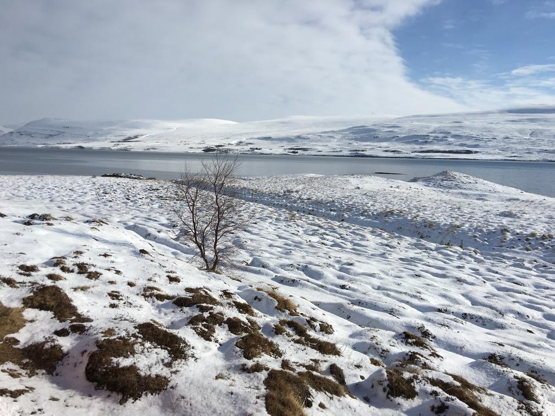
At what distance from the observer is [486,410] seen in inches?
191

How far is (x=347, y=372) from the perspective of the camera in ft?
18.8

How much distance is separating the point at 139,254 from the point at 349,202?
17335 mm

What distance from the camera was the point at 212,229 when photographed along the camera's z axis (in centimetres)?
1238

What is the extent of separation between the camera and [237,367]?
5.27m

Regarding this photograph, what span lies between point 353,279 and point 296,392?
681 cm

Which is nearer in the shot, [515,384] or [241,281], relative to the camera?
[515,384]

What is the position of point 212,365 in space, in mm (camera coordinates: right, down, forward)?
(-1031, 2514, 5238)

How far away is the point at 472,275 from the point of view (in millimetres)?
12375

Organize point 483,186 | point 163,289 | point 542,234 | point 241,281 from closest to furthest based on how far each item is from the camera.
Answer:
point 163,289 < point 241,281 < point 542,234 < point 483,186

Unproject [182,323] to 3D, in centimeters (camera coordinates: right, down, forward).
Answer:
(-183, 223, 635)

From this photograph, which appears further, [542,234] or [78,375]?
[542,234]

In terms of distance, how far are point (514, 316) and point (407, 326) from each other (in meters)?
3.74

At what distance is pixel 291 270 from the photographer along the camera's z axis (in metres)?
11.8

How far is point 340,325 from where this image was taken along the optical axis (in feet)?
25.9

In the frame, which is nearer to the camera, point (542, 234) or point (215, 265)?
point (215, 265)

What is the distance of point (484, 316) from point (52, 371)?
10.2 metres

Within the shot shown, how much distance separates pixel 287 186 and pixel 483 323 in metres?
24.1

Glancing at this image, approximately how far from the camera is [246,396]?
4.59 metres

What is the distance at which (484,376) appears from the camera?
20.7 feet

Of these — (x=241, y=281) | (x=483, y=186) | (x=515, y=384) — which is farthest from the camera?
(x=483, y=186)

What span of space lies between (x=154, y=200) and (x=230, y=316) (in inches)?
665

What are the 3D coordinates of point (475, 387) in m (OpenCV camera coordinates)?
(3.34, 3.02, 5.55)
